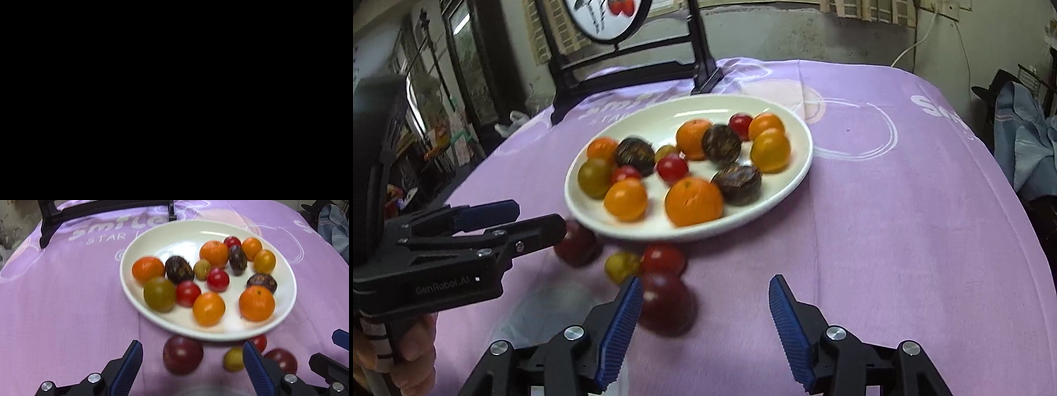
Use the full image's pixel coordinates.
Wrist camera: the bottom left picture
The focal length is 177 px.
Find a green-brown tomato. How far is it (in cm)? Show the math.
Location: (159, 294)
Edge pixels: (159, 276), (159, 312)
Apparent span = 312 - 276 = 36 px
True span ≈ 4.0 cm
Depth = focal length * true span / apparent span = 177 * 4.0 / 36 = 19.7 cm
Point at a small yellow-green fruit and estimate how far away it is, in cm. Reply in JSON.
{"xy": [233, 359], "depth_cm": 16.4}
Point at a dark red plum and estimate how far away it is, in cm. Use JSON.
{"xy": [182, 354], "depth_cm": 15.0}
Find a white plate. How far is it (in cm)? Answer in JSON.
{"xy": [166, 236], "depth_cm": 29.9}
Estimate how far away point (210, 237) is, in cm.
32.0
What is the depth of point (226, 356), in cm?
17.0
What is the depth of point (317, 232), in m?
0.871
